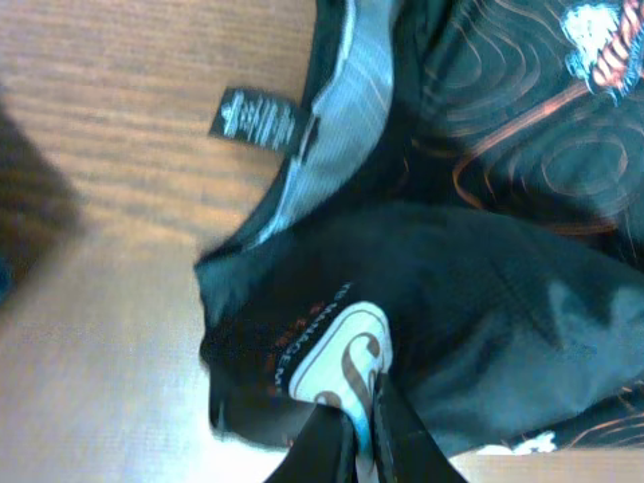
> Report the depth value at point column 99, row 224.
Approximately 24.7 centimeters
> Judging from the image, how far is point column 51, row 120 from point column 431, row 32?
Approximately 21.9 centimeters
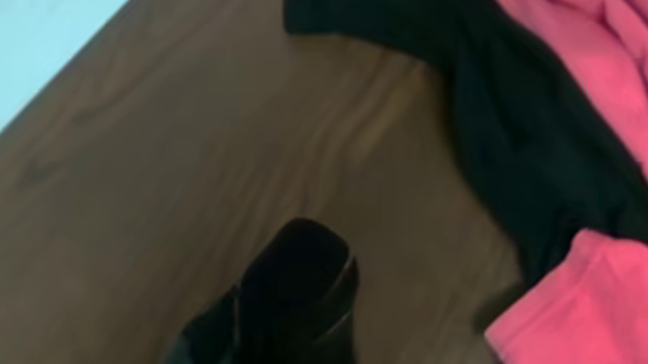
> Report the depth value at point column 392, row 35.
Approximately 61.5 centimeters
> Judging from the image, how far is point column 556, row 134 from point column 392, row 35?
Approximately 17.5 centimeters
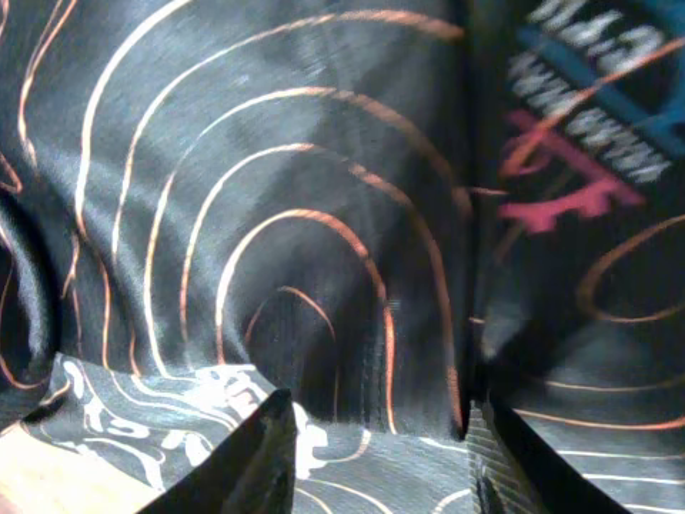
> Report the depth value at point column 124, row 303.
Approximately 13.4 centimeters
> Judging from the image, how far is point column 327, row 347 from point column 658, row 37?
Approximately 8.2 centimeters
